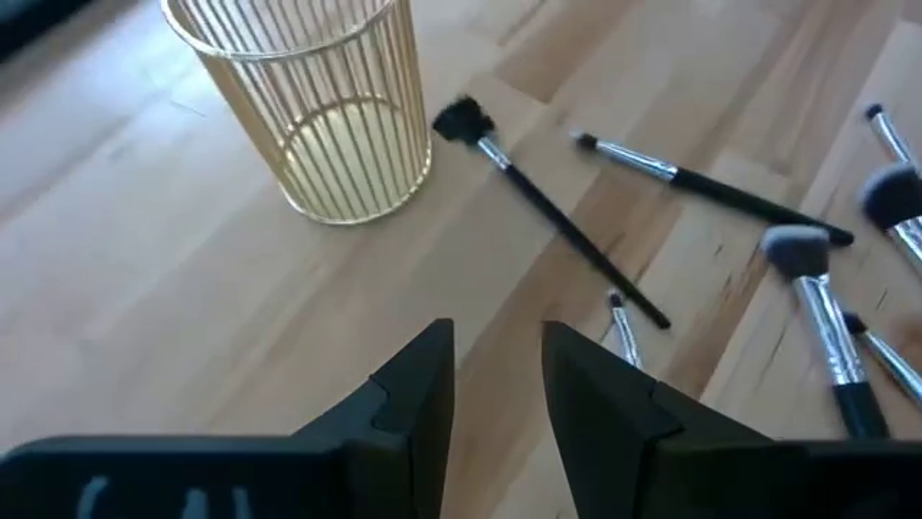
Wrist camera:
Input: Which half of the picture (left or right) would you mask so that the black handle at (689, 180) disappears?
A: left
B: right
Output: B
Input: Suppose a half-photo thumbnail must include the black handle. Which half, right or left, should it show?
A: left
B: right
Output: B
